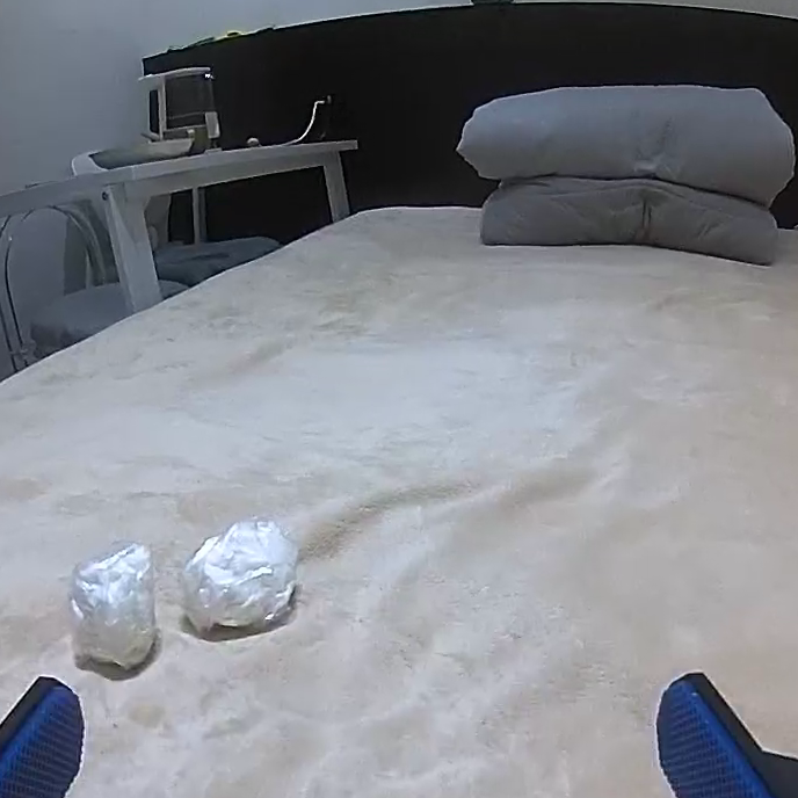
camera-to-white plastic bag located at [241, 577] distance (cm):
35
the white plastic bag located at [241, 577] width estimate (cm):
6
